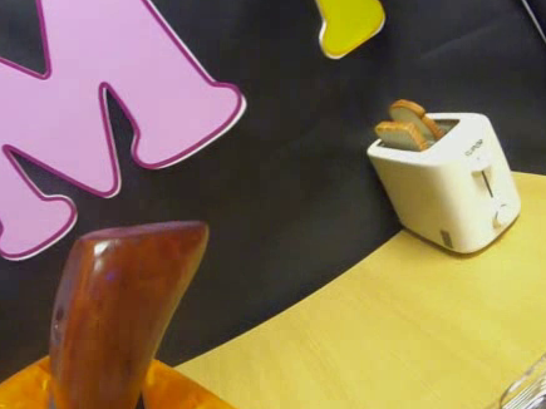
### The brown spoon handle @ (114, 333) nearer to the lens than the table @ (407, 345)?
yes

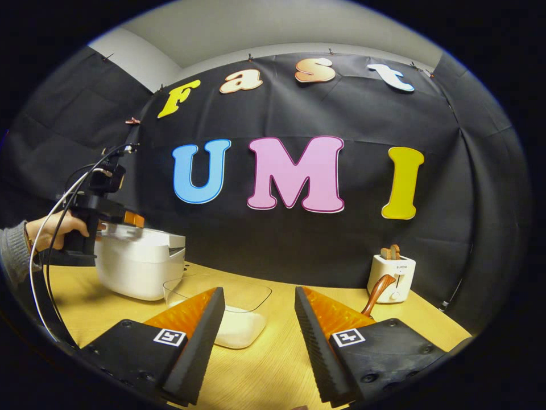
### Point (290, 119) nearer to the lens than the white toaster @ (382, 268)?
no

